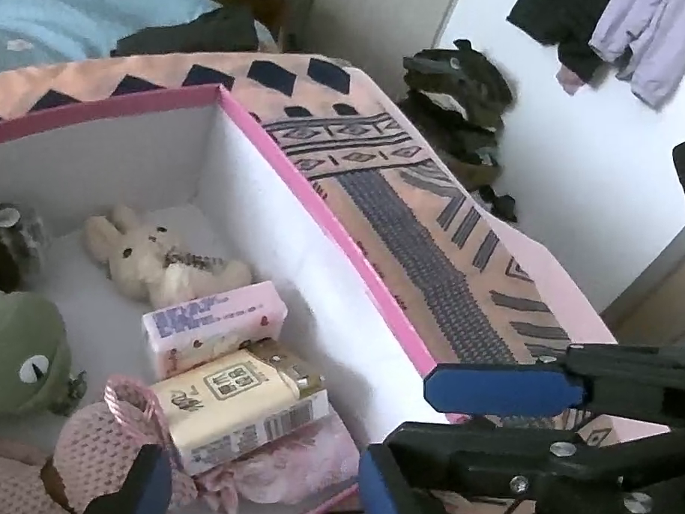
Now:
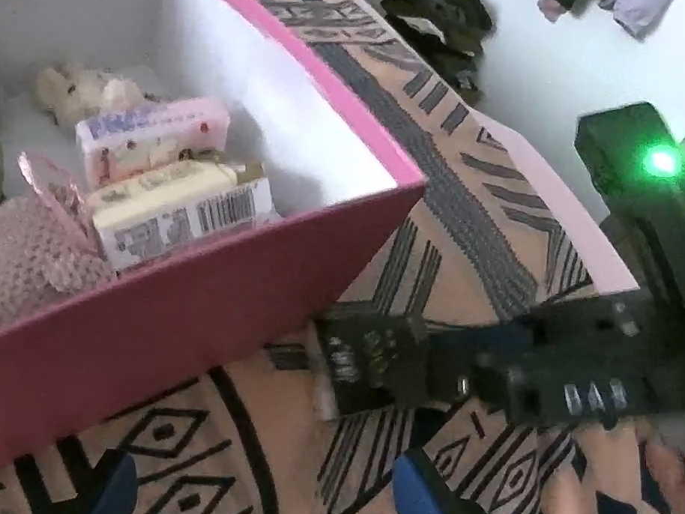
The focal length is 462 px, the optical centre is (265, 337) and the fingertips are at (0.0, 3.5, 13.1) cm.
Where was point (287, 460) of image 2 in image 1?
out of view
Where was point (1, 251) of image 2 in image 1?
[86, 464]
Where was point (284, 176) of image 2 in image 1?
[336, 368]
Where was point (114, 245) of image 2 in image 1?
[191, 459]
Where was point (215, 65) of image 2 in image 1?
[268, 234]
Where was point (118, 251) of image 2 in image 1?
[194, 462]
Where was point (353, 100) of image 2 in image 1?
[399, 312]
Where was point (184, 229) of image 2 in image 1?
[252, 440]
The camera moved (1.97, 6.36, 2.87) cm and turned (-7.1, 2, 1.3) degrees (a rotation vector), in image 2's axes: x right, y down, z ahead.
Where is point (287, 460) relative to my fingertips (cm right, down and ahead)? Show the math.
Same point in image 1: out of view, so can't triangulate
Estimated depth ≈ 20.5 cm
Right of the camera = (x - centre x) × depth / focal length = (287 - 265) × 20.5 / 462 = 1.0 cm
Down from the camera = (y - centre y) × depth / focal length = (460 - 337) × 20.5 / 462 = 5.5 cm
Offset = (right, down, depth) - fingertips = (1.0, 5.5, 20.5) - (0.0, 3.5, 13.1) = (1.0, 2.0, 7.4) cm
Between the fingers? no
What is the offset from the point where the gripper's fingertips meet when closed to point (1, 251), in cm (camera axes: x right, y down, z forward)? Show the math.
Same point in image 1: (86, 464)
Lens distortion: too large to triangulate
Estimated depth ≈ 14.7 cm
Right of the camera ≈ -9.7 cm
Down from the camera ≈ -3.1 cm
Offset = (right, down, depth) - fingertips = (-9.7, -3.1, 14.7) - (0.0, 3.5, 13.1) = (-9.7, -6.6, 1.6) cm
Between the fingers? no
